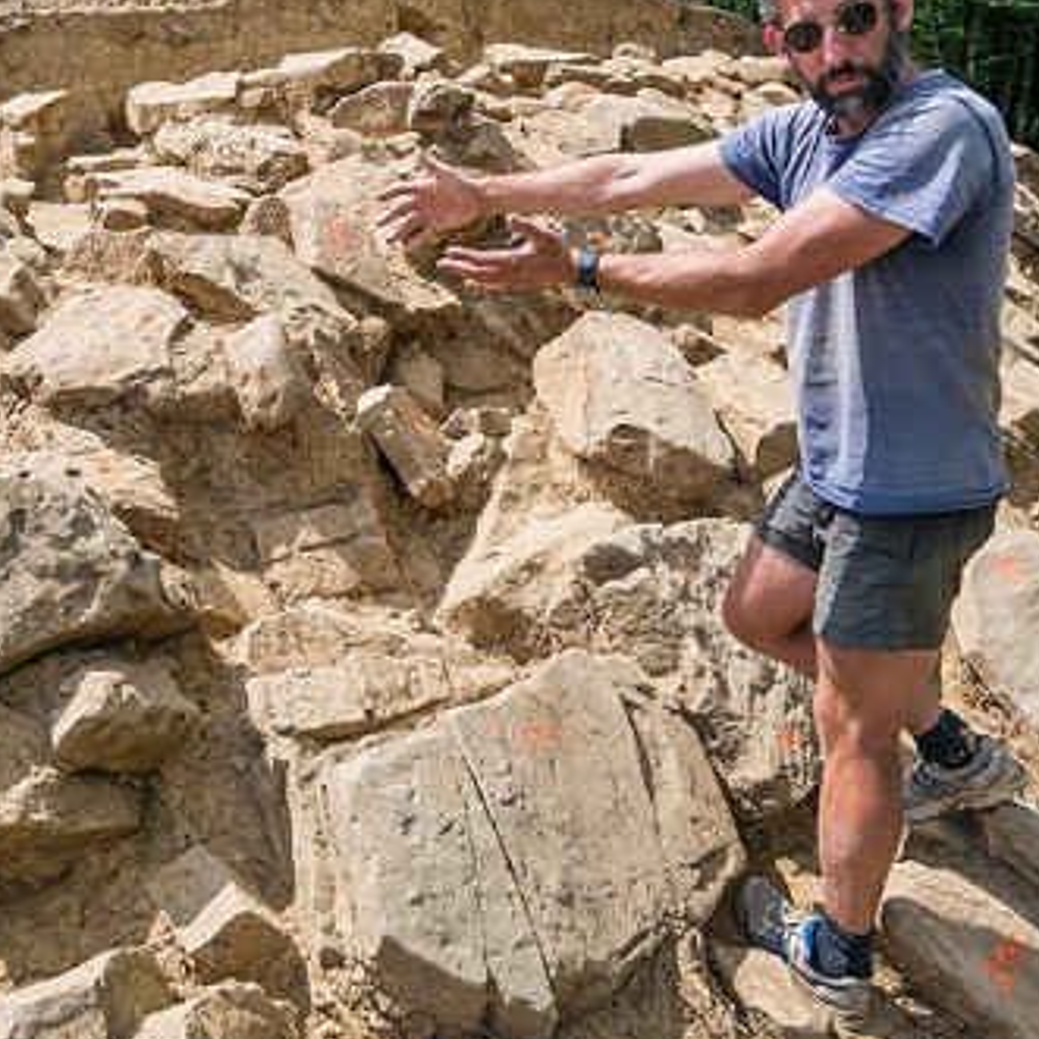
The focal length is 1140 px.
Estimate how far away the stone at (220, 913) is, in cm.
232.0
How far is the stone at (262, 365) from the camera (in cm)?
338.7
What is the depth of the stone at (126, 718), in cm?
245.7
